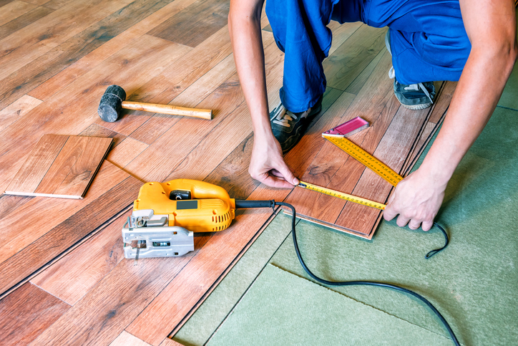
4.7 cm wide hole, the work shoe at (411,90) pass or not
Write 1 for yes and 0 for no.

0

8 cm wide hole, the cut plank piece at (60,167) pass or not
Write 1 for yes and 0 for no.

0

How far does the rubber mallet extend at its longest?

28 cm

The power tool at (178,216), length end to end?

30 cm

I'd like the distance from the camera to the work shoe at (411,90).

137 cm

